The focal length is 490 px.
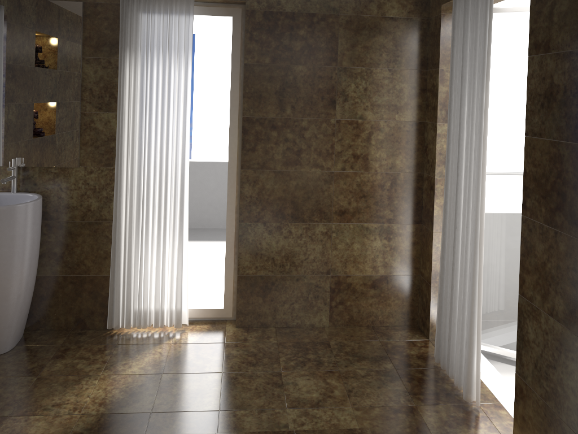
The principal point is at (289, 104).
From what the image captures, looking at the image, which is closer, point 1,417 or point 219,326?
point 1,417

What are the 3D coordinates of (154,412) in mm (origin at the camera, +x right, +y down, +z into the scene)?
(-659, 1509, 2397)

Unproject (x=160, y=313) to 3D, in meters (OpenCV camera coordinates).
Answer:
(-0.84, 1.37, 3.20)

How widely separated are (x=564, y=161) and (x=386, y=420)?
5.02 ft

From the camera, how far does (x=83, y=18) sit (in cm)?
317

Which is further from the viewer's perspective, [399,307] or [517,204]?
[399,307]

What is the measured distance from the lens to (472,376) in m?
2.53

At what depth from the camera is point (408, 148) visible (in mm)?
3382

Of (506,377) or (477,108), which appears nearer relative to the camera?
(477,108)

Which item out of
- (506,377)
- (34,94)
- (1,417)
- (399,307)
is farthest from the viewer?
(399,307)

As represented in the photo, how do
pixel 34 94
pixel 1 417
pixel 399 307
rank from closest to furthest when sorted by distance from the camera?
pixel 1 417 < pixel 34 94 < pixel 399 307

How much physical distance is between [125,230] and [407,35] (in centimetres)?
229

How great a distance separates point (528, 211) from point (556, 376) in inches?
25.3

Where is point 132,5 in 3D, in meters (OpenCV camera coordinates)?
(-1.02, -0.65, 3.18)

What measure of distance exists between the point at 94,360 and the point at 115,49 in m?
1.88

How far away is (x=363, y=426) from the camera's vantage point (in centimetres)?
234

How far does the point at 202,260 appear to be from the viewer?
15.4ft

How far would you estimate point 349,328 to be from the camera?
334 centimetres

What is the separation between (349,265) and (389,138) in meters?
0.91

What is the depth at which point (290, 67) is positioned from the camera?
10.8ft

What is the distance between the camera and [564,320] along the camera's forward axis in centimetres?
189

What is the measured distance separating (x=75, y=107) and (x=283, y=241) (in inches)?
64.3

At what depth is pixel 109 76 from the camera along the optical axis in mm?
3187
